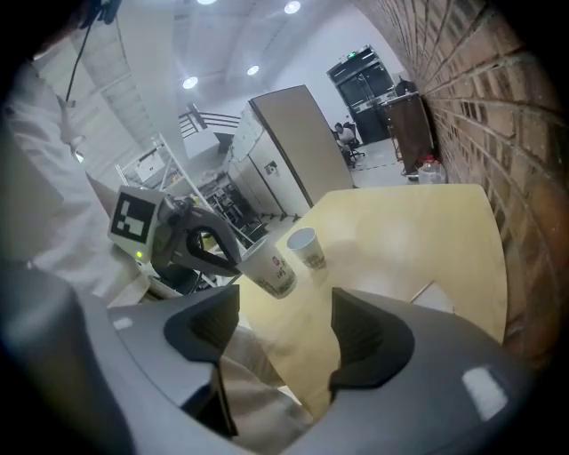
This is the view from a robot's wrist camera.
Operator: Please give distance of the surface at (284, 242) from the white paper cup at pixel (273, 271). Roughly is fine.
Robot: 32 cm
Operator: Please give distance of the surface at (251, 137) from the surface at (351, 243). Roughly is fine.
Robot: 200 cm
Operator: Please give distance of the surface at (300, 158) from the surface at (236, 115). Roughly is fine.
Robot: 389 cm
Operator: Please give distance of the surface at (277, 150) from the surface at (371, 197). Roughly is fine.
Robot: 142 cm
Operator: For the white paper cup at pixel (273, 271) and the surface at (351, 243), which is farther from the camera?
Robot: the surface at (351, 243)
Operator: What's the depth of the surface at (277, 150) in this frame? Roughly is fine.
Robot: 153 cm
